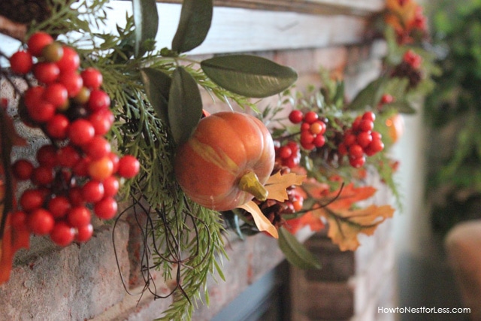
Which has the larger depth value, the surface at (231, 24) or the orange pumpkin located at (225, 161)?
The surface at (231, 24) is further away.
60cm — is the red berry cluster located at (70, 146) closer than that to the camera? (Y/N)
Y.
what depth is the pumpkin stem located at (253, 186) at
Report lengths in centimetres.
About 51.2cm from the camera.
Does the orange oak leaf located at (354, 224) appear closer to the camera than the faux leaf located at (249, 74) in this picture? (Y/N)
N.
How distant is the orange pumpkin located at (225, 161) from the red berry cluster located at (70, 146), in centimetres?
Roughly 12.7cm in a straight line.
How far is the surface at (89, 146) from me, looking through this camera, in centimetres?
The camera is 41.0cm from the surface at (89, 146).
The surface at (92, 156) is how far from the camera, in centimetres?
It's about 41.0cm away.
